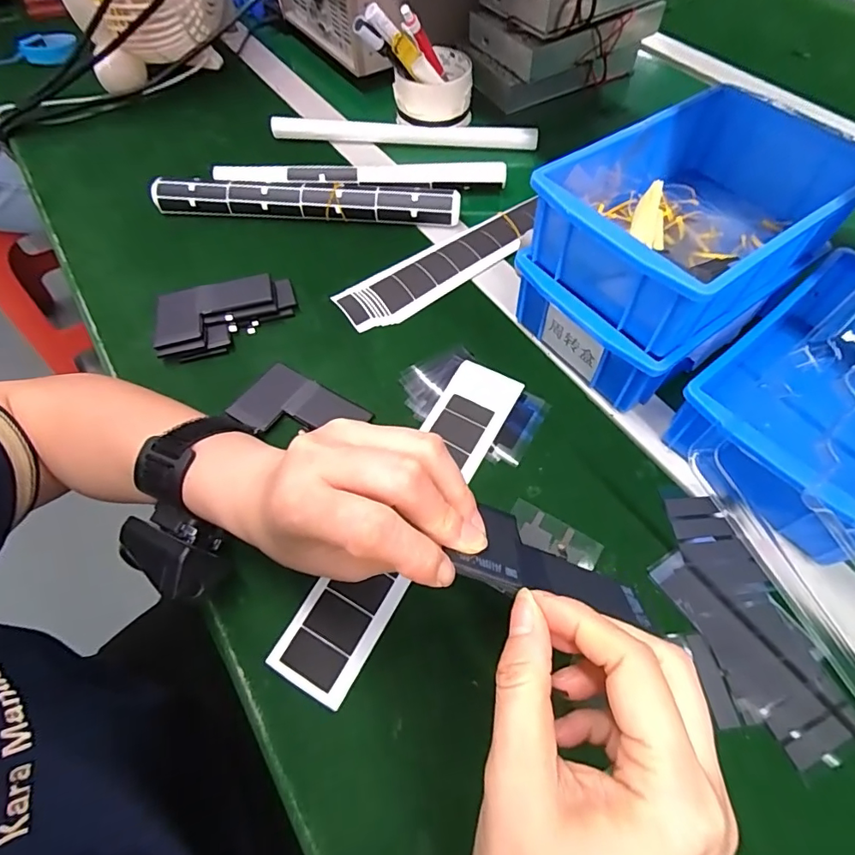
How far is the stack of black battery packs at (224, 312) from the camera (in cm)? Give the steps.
Endpoints: (154, 332), (297, 301)
Actual size ≈ 12.1 cm
Size in pixels = √((297 - 154)² + (332 - 301)²) = 146 px
Focal length ≈ 490 px
Distance from the camera = focal length × actual size / size in pixels = 490 × 12.1 / 146 = 40.6 cm
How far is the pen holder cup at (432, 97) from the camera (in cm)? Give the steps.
Endpoints: (392, 86), (473, 86)
Actual size ≈ 9.1 cm
Size in pixels = 473 - 392 = 81 px
Distance from the camera = focal length × actual size / size in pixels = 490 × 9.1 / 81 = 55.0 cm
